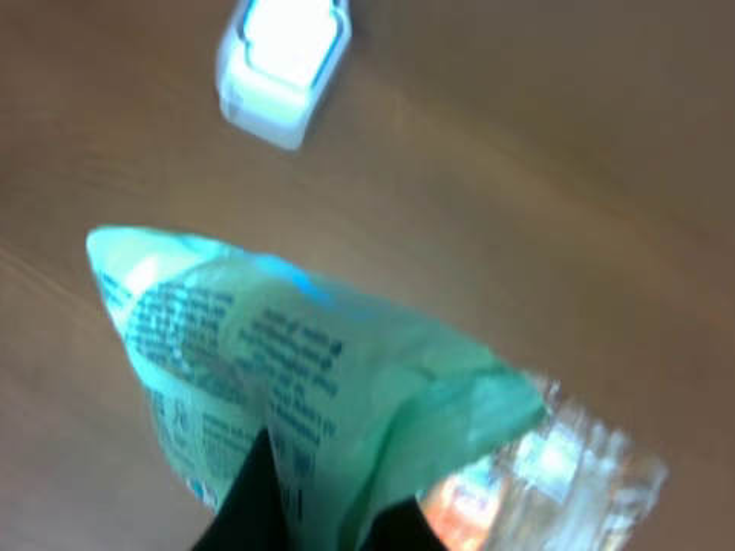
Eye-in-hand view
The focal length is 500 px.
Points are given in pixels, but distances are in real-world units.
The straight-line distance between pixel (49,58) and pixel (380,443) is 0.559 meters.
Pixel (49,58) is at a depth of 0.466 meters.
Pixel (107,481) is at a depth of 0.386 meters.
